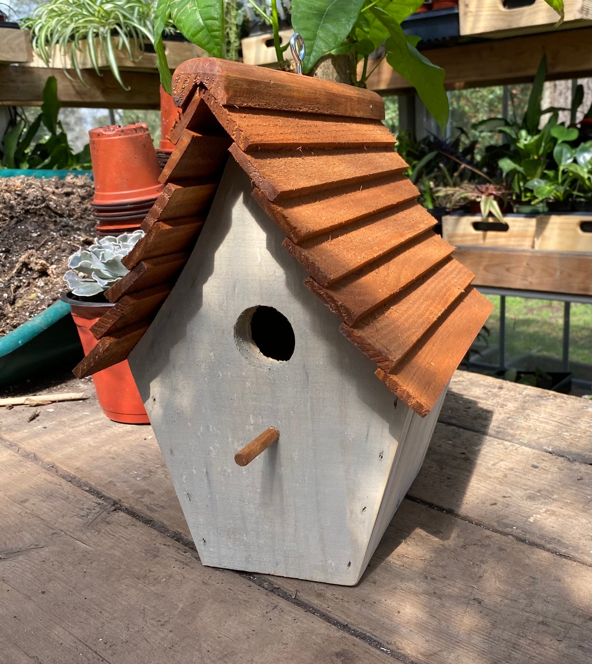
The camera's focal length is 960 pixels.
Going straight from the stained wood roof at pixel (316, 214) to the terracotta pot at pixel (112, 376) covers 30.8 centimeters.
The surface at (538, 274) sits 87.4 centimeters from the camera.
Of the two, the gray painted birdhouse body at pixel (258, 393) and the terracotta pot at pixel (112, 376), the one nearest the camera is the gray painted birdhouse body.
